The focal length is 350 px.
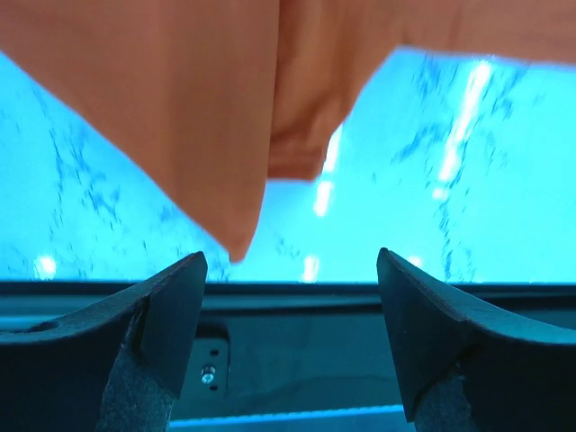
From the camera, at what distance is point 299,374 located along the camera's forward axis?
0.284 m

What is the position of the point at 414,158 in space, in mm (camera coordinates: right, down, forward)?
(70, -34, 204)

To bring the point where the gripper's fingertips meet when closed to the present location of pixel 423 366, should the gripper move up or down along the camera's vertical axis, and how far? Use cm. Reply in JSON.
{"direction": "down", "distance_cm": 2.3}

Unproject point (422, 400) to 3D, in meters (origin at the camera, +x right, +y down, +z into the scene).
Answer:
(0.037, 0.052, 0.099)

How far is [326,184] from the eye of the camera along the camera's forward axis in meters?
0.204

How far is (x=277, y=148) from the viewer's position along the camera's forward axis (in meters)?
0.187

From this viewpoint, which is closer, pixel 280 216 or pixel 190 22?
pixel 190 22

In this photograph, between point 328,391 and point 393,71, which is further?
point 328,391

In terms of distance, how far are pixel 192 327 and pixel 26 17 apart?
142 mm

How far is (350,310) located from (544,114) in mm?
174

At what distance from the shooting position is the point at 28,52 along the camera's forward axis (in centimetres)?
14.8

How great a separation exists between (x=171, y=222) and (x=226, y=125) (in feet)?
0.219

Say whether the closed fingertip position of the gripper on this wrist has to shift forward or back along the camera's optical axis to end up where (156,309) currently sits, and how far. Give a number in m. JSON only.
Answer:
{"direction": "back", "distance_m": 0.052}

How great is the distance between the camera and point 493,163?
0.699ft

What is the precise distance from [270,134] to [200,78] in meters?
0.042

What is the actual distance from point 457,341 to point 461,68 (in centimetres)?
15.6

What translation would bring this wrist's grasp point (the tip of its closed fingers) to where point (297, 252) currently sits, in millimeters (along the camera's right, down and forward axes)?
(5, 4, 77)

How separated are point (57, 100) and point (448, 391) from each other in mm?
191

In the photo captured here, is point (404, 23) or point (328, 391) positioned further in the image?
point (328, 391)

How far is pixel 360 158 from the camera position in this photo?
19.9 cm

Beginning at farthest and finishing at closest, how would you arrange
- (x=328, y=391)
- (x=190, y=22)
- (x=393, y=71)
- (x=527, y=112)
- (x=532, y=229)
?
(x=328, y=391)
(x=532, y=229)
(x=527, y=112)
(x=393, y=71)
(x=190, y=22)

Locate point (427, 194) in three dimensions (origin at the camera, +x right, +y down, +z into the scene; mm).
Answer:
(83, -14, 218)

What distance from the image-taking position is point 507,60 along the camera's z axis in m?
0.182

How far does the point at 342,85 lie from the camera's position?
0.575 ft

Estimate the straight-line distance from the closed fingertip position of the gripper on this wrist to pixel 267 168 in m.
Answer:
0.063

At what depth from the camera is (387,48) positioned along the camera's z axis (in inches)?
6.70

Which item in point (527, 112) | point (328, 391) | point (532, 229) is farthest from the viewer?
point (328, 391)
